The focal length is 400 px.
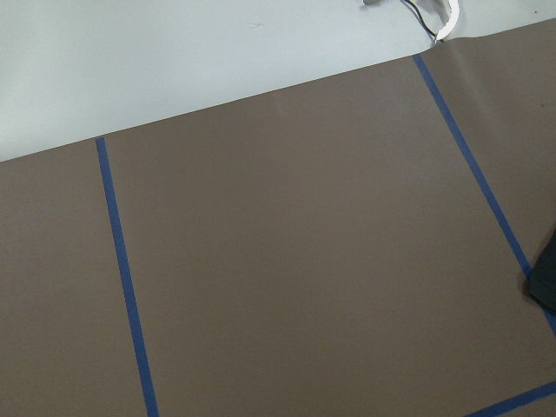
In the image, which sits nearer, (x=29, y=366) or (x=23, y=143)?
(x=29, y=366)

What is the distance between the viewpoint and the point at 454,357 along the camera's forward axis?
0.396 m

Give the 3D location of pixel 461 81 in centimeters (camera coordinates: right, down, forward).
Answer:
(22.8, -16.1, 50.2)

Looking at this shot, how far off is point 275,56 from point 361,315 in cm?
42.5

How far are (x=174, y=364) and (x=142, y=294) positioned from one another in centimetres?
7.7

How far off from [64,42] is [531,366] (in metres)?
0.762

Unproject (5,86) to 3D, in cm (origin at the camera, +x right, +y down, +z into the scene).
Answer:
(-41.3, -18.9, 60.9)

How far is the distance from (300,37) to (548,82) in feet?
1.168

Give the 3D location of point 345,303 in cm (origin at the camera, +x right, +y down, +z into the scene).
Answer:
(6.8, 9.5, 41.2)

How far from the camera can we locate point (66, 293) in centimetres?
41.2

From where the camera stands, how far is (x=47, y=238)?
43.1 centimetres

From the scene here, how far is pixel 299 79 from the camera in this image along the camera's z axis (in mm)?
622

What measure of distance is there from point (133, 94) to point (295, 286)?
39.7cm

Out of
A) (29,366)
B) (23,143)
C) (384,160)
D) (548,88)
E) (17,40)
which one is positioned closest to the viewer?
(29,366)

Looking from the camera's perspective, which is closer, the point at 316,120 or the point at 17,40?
the point at 316,120

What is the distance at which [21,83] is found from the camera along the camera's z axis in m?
0.612

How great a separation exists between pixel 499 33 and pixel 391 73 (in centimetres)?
16.2

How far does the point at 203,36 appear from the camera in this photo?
0.646 meters

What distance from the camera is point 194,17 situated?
657 millimetres

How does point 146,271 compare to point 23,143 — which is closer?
point 146,271

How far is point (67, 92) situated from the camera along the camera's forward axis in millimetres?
609

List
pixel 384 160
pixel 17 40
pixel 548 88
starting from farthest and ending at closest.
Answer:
pixel 17 40 > pixel 548 88 > pixel 384 160

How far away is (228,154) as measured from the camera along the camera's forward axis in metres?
0.465
